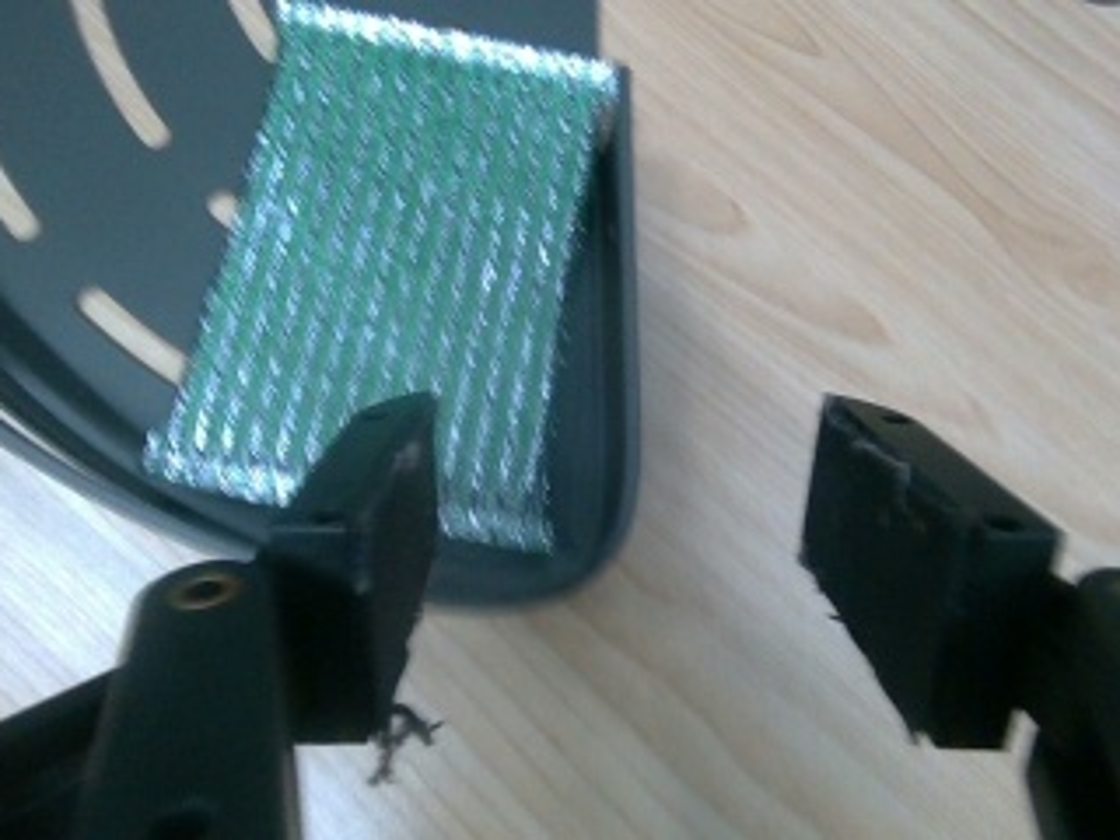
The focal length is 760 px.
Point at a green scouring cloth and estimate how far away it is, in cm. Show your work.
Location: (386, 292)
Edges: (229, 243), (557, 303)
Apparent span = sqrt((557 - 229)^2 + (303 - 243)^2) = 333 px
Physical span: about 7.8 cm
Depth = focal length * physical span / apparent span = 760 * 7.8 / 333 = 17.8 cm
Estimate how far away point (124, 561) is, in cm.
17.8
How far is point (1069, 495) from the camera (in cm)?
20.4
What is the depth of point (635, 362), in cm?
19.5
